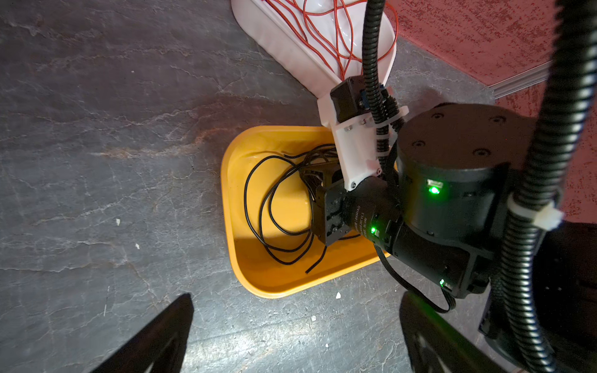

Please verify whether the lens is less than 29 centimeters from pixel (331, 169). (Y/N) Y.
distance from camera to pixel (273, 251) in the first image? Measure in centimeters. 27.2 centimeters.
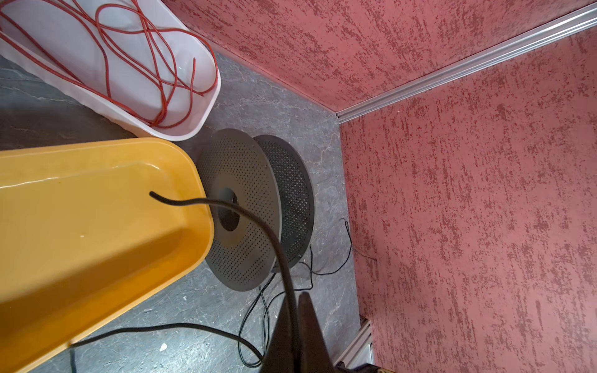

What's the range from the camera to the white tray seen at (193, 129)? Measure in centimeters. 29.8 centimeters.
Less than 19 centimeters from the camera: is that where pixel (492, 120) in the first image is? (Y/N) Y.
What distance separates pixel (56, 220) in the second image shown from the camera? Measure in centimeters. 22.9 centimeters.
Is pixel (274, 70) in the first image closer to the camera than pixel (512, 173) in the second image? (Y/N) Y.
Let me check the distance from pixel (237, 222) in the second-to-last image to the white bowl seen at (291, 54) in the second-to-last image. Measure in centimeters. 21.3 centimeters.
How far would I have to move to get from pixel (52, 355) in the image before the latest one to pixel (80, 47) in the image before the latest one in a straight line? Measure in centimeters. 26.8 centimeters.
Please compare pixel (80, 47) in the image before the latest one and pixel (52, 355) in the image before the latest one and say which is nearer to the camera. Pixel (52, 355) in the image before the latest one.
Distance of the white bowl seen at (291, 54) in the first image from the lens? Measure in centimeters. 27.4 centimeters.
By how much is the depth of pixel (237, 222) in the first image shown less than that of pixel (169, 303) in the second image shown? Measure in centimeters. 4.7 centimeters.
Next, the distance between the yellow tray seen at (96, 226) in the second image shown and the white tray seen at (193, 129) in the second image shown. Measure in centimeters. 16.0 centimeters.
